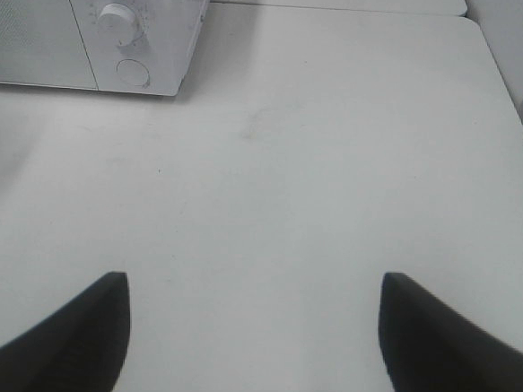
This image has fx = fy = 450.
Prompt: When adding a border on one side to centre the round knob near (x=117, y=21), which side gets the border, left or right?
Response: left

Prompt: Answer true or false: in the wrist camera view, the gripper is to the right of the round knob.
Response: true

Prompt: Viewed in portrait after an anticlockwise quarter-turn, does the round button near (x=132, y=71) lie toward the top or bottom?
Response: bottom

